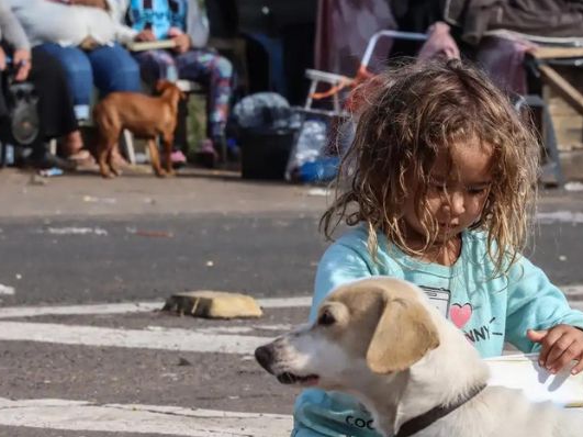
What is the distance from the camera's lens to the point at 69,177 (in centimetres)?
1443

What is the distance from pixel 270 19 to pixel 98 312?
9.96 metres

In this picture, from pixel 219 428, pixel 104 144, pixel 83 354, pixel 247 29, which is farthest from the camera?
pixel 247 29

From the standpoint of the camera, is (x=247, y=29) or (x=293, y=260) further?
(x=247, y=29)

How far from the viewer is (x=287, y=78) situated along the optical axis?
55.7ft

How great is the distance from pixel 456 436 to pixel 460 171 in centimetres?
85

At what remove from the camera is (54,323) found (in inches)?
290

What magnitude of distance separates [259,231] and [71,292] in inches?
112

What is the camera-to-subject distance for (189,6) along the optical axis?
51.7ft

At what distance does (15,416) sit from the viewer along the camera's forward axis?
550 cm

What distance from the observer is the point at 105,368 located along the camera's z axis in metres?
6.42

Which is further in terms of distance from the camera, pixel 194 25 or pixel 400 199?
pixel 194 25

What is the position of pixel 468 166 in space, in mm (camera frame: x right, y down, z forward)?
(441, -130, 4069)

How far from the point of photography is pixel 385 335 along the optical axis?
338 cm

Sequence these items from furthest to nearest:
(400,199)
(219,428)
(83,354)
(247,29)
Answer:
(247,29)
(83,354)
(219,428)
(400,199)

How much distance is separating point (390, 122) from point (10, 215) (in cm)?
775

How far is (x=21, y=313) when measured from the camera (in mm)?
7632

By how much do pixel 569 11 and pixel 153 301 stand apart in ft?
27.2

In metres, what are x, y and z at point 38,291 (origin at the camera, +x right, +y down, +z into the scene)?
(-1.29, 0.37, 8.33)

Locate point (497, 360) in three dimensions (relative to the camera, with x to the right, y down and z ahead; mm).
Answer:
(474, 326, 3749)

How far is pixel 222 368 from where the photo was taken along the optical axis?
21.2 ft

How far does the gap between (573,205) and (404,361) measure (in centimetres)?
994

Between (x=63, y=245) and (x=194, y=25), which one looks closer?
(x=63, y=245)
